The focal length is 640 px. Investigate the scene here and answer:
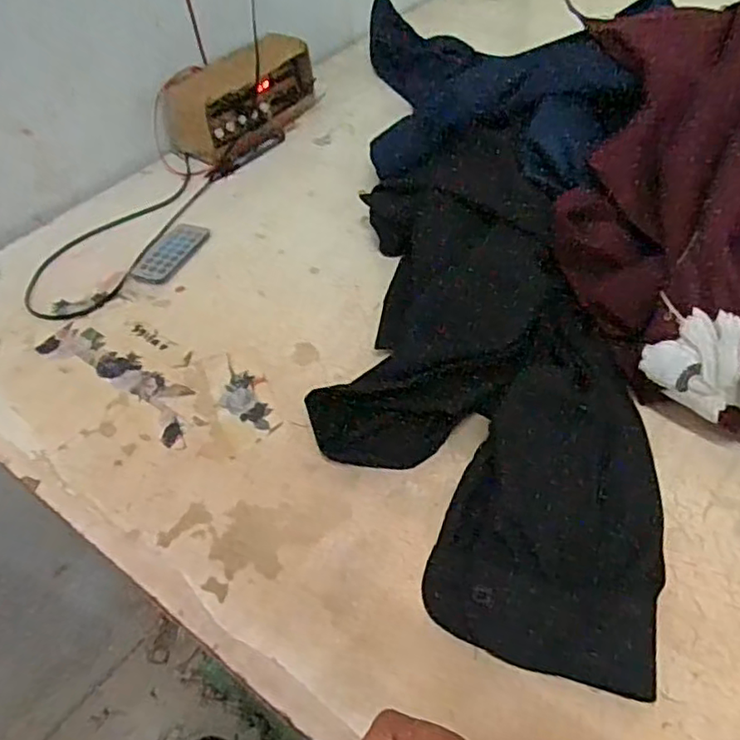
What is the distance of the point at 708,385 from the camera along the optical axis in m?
0.404

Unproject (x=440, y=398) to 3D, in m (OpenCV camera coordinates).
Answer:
(0.051, 0.020, 0.464)

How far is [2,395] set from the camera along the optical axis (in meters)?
0.531

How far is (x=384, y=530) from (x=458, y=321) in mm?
169

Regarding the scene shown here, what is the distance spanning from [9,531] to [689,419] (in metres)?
0.831

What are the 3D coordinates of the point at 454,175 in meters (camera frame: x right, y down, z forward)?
(0.075, -0.172, 0.565)

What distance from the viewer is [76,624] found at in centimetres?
102.3

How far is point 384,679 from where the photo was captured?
35.4 centimetres

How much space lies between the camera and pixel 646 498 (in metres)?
0.394

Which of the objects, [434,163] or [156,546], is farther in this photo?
[434,163]

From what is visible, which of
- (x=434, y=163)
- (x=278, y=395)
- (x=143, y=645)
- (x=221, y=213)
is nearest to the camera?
(x=278, y=395)

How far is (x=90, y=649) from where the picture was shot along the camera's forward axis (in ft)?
3.456

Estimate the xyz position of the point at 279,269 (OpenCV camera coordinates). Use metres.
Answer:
(-0.086, -0.095, 0.607)

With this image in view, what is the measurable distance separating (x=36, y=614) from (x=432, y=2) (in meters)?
1.110

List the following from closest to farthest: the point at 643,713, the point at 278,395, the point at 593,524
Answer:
1. the point at 643,713
2. the point at 593,524
3. the point at 278,395

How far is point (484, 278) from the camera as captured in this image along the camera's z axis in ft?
1.644

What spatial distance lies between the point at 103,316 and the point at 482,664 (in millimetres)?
429

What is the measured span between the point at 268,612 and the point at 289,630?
0.059 feet

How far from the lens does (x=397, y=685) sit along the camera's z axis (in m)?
0.352

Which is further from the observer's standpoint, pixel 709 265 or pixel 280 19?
pixel 280 19

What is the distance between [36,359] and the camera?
55.5cm

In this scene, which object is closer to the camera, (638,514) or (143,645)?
(638,514)

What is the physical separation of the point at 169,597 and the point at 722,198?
0.432 metres
